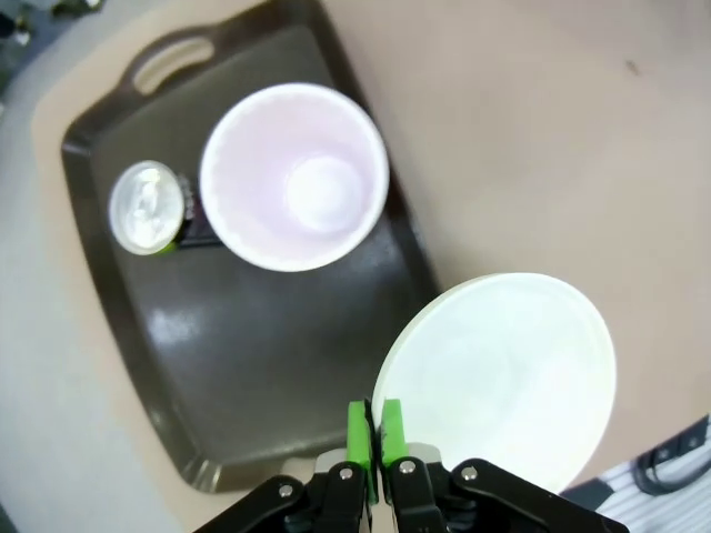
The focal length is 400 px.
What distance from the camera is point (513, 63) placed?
30.4 cm

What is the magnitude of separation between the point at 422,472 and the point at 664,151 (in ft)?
1.351

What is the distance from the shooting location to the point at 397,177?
0.308m

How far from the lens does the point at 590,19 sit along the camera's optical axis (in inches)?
11.72

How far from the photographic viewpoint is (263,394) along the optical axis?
0.315 metres

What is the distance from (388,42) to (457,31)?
6.5 cm

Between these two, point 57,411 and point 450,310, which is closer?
point 450,310

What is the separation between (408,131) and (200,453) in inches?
12.99

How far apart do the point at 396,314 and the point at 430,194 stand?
0.098 m

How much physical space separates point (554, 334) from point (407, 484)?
9.4 centimetres

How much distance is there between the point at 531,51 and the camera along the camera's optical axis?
11.91 inches

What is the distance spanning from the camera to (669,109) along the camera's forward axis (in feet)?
0.991

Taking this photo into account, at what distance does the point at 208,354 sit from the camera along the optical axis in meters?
0.312

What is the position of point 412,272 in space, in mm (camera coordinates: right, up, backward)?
(50, 2, -304)

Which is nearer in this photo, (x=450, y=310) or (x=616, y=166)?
(x=450, y=310)

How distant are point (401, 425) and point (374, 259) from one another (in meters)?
0.197

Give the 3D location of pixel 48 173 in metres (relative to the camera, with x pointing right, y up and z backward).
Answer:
(-0.290, 0.099, -0.308)

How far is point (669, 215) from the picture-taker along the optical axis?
12.21 inches

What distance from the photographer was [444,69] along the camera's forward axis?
1.001ft

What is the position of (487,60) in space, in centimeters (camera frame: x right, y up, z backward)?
(12.3, 18.8, -30.4)
